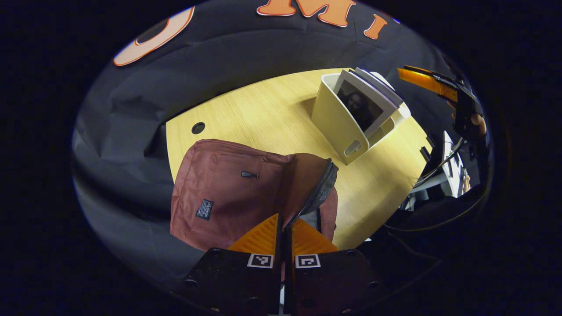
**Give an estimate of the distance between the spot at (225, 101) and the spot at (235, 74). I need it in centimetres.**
It comes to 13.6 cm.

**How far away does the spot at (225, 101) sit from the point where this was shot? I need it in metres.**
Around 0.504 m.

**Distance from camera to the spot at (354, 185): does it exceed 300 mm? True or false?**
true

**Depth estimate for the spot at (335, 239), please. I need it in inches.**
It's 12.7 in away.

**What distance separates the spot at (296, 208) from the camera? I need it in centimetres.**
I'd say 12.5 cm.

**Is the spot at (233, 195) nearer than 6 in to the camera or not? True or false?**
false

